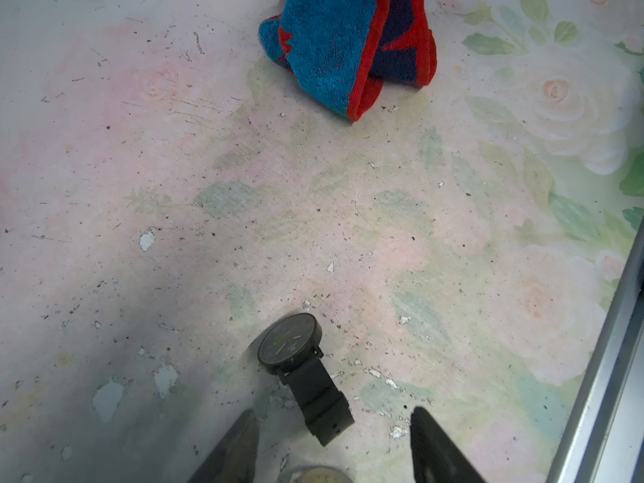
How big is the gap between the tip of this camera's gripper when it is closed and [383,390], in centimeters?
9.0

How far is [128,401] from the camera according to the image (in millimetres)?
165

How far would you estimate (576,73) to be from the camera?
0.863 ft

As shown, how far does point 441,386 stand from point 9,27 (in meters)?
0.459

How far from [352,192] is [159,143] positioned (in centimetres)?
16.0

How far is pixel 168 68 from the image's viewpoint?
25.6 cm

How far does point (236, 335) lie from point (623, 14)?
48.9 cm

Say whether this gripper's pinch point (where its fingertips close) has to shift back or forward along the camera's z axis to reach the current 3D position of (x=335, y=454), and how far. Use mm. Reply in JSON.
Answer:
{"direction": "forward", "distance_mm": 64}

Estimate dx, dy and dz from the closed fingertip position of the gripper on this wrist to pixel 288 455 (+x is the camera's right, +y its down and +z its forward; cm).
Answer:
(-2.4, 6.3, 6.3)

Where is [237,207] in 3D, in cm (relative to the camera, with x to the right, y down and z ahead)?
(-6.4, -2.3, 21.0)

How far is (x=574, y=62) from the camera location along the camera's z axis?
0.267 meters

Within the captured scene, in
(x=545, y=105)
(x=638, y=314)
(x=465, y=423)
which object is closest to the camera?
(x=465, y=423)

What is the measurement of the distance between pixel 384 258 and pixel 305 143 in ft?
0.365

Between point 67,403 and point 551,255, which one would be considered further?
point 551,255

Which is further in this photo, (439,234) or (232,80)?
(232,80)

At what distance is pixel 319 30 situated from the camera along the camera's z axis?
0.689ft

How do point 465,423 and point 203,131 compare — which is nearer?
point 465,423

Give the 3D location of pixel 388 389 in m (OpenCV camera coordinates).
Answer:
(0.043, 0.090, 0.168)

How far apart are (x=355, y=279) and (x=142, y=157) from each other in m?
0.190

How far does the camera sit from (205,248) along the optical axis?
0.652 ft

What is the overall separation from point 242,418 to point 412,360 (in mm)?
124

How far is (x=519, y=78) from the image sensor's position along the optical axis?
10.20 inches

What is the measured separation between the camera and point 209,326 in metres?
0.181

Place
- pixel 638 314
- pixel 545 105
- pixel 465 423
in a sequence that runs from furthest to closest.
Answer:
pixel 545 105
pixel 638 314
pixel 465 423

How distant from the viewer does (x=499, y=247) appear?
0.201 meters

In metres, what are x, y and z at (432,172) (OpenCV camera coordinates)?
(0.091, -0.053, 0.223)

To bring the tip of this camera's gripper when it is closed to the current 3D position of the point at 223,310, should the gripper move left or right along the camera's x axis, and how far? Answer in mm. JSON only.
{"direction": "left", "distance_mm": 70}
